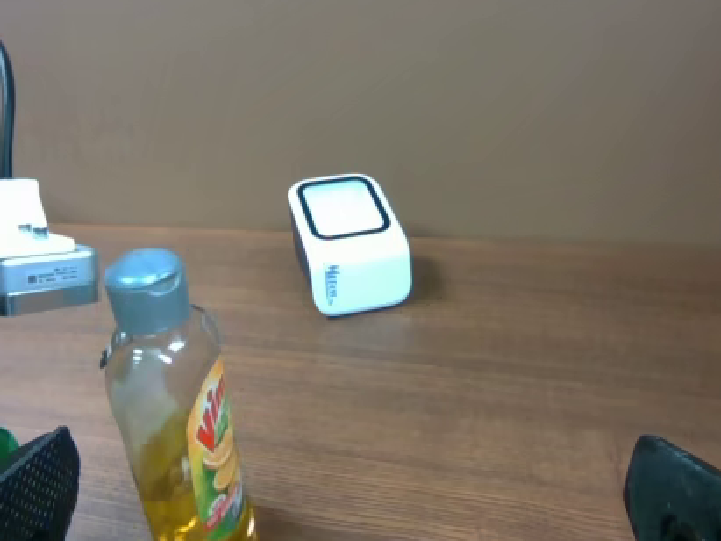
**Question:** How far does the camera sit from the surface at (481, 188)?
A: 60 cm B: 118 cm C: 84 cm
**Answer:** A

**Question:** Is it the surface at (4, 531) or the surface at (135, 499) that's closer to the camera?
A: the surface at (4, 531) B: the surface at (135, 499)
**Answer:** A

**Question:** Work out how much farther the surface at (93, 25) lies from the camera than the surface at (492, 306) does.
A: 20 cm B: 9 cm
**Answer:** B

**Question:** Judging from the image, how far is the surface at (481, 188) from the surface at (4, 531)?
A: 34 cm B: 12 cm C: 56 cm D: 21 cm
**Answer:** C

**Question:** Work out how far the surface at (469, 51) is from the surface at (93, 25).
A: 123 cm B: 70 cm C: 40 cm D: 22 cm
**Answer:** C

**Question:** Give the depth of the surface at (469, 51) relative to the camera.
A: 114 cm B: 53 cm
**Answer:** B

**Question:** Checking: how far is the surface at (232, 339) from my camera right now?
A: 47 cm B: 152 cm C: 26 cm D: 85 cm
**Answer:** A

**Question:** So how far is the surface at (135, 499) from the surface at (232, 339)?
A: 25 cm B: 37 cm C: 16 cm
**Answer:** C

